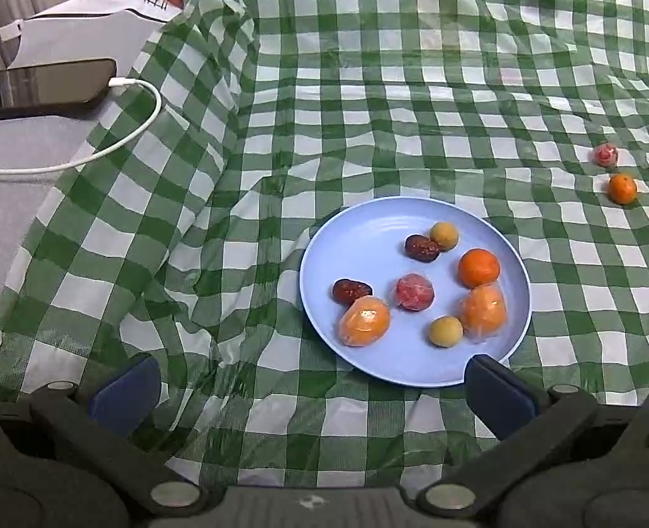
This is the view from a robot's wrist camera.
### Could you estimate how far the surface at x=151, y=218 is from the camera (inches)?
13.7 in

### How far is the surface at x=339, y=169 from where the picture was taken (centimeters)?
50.2 cm

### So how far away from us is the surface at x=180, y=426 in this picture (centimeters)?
30.3 cm

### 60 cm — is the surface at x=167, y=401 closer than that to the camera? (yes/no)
yes

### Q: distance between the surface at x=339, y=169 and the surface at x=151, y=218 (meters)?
0.226 m

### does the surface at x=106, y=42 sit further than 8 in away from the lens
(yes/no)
yes

